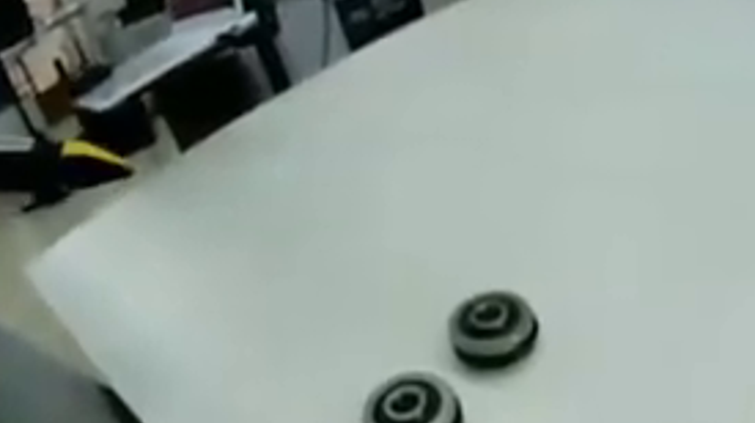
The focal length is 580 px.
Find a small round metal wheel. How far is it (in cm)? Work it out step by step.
Position in the image: (415, 418)
Edge pixels: (363, 418), (462, 418)
Size in pixels = 462 - 363 = 99 px
Actual size ≈ 4.3 cm
Depth = focal length × actual size / size in pixels = 580 × 4.3 / 99 = 25.2 cm
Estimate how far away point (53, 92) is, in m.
3.589
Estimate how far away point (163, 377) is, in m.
0.340
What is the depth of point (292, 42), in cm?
217.8
